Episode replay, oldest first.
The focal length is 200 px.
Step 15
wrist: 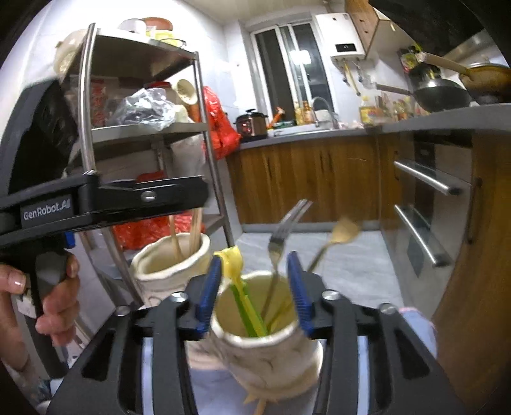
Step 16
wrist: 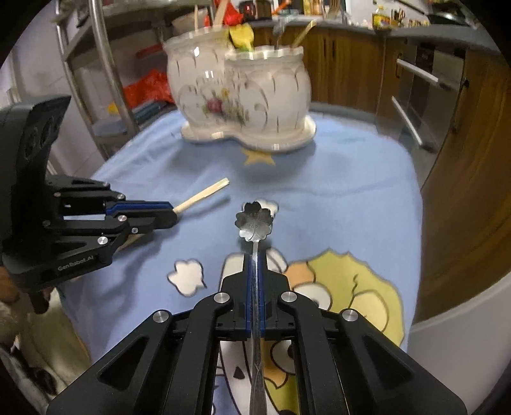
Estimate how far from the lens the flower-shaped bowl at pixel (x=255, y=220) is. Close to 5.4 inches.
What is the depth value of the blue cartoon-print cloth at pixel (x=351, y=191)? Somewhere near 6.7 inches.
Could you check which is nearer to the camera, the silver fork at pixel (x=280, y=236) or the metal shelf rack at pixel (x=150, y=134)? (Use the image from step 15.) The silver fork is closer.
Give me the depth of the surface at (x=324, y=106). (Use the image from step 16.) Looks like 52.1 inches.
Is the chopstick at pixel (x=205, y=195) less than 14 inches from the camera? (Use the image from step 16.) Yep
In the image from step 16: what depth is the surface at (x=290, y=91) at That's 6.0 inches.
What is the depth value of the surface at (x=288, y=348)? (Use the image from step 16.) The depth is 3.8 inches.
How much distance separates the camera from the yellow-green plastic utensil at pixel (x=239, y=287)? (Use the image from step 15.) I'd say 5.7 inches.
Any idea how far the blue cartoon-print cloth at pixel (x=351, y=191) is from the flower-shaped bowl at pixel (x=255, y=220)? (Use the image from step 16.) It's about 3.9 inches.
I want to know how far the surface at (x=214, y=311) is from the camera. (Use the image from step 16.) That's 2.7 inches.
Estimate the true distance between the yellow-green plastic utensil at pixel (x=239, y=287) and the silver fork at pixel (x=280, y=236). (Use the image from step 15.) roughly 2.1 inches
